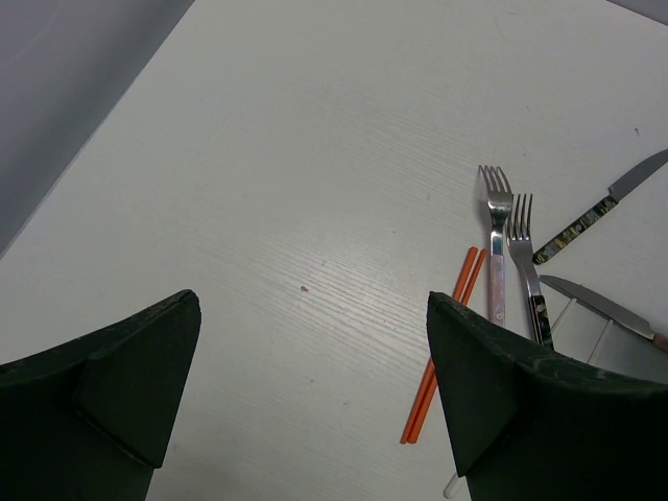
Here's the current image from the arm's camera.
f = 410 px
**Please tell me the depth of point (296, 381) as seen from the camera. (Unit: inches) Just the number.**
13.6

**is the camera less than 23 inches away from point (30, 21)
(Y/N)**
Y.

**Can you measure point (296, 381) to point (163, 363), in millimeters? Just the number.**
242

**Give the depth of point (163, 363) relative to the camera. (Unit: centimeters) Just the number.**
11.7

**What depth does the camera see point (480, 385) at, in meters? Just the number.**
0.098

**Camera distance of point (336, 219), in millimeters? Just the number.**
389

